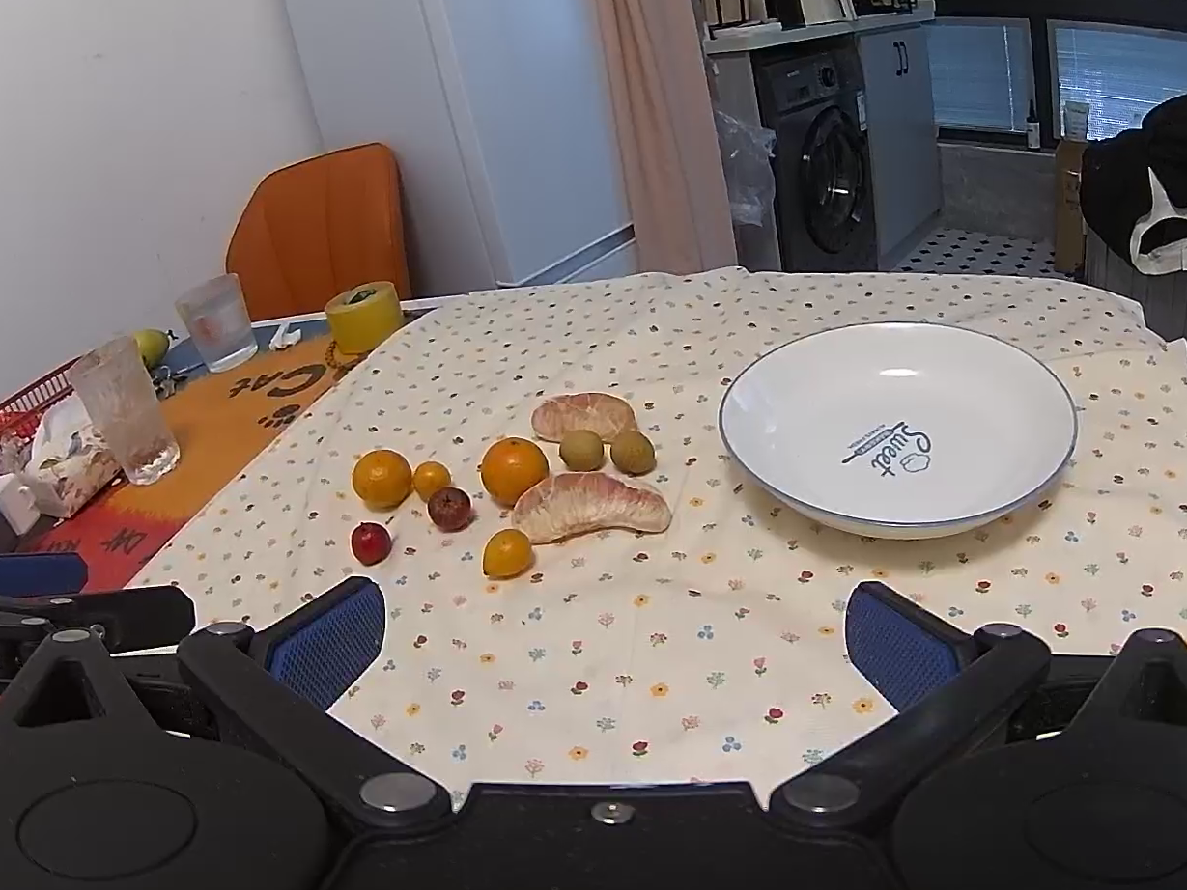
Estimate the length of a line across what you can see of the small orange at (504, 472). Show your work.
Physical span: about 4.1 cm
Opposite edges: (485, 489), (536, 446)
Span in the image = sqrt((536 - 485)^2 + (489 - 446)^2) = 67 px
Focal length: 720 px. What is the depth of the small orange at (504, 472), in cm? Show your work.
Distance from the camera = focal length * physical span / span in the image = 720 * 4.1 / 67 = 44.1 cm
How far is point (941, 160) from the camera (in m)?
2.563
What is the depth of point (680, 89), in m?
1.348
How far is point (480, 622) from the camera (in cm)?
35.7
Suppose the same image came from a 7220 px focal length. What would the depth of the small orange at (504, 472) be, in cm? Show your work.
Distance from the camera = focal length * physical span / span in the image = 7220 * 4.1 / 67 = 441.8 cm
